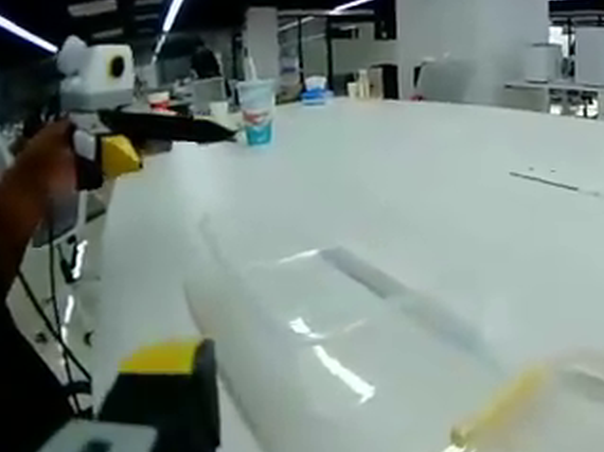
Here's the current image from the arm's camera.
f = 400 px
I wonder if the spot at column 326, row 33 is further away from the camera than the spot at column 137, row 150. Yes.
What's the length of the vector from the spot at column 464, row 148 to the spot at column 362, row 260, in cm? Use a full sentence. The distance from the spot at column 464, row 148 to the spot at column 362, row 260 is 46.6 cm.
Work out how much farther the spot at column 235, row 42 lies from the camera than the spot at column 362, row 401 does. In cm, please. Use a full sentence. The additional distance from the camera to the spot at column 235, row 42, beyond the spot at column 362, row 401, is 577.0 cm.
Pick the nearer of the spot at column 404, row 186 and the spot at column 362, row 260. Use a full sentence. Between the spot at column 404, row 186 and the spot at column 362, row 260, the one more in the foreground is the spot at column 362, row 260.
